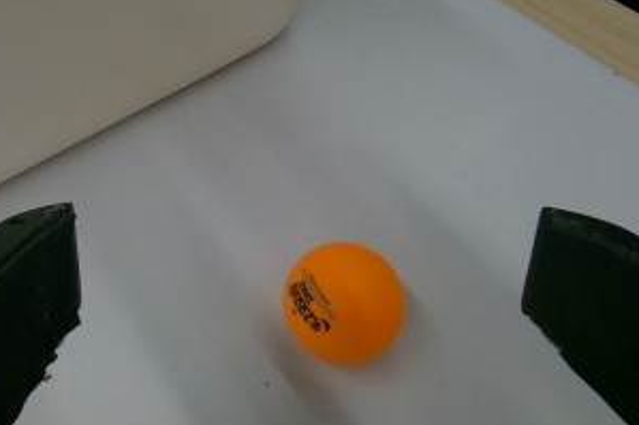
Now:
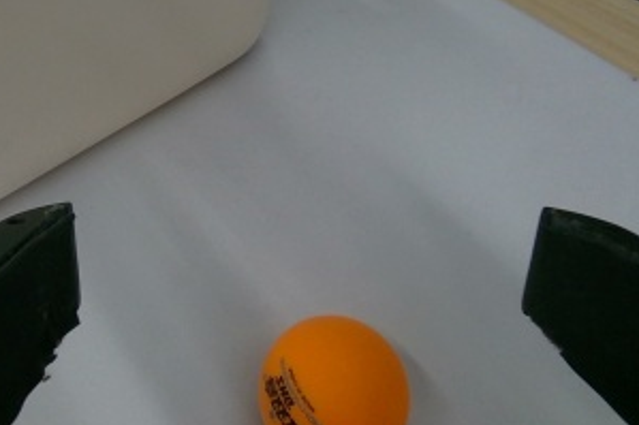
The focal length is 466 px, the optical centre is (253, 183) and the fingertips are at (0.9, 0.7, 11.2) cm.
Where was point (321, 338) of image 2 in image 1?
[336, 254]
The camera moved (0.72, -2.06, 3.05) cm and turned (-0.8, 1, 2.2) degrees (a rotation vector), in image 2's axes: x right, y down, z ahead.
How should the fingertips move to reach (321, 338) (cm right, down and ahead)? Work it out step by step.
Match in image 1: (336, 254)
Lens distortion: small
Corrected for the turn = (336, 254) rotated by (0.8, -1, -2.2) degrees = (330, 244)
Shift in y = 244 − 338 = -94 px
Pixels from centre = 244 − 183 = 61 px
Depth = (focal length × move down − pixels from centre × move ahead) ÷ shift = (466 × (-2.06) − 61 × 3.05) ÷ (-94) = (-959.96 − 186.05) ÷ (-94) = -1146.01 ÷ (-94) = 12.2 cm
Right of the camera = (x − centre x) × depth ÷ focal length = (321 − 253) × 12.2 ÷ 466 = 1.8 cm
Down from the camera = (y − centre y) × depth ÷ focal length = (338 − 183) × 12.2 ÷ 466 = 4.1 cm
From the fingertips = (right, down, depth) − fingertips = (1.8, 4.1, 12.2) − (0.9, 0.7, 11.2) = (0.9, 3.4, 1.0) cm
Between the fingers? no
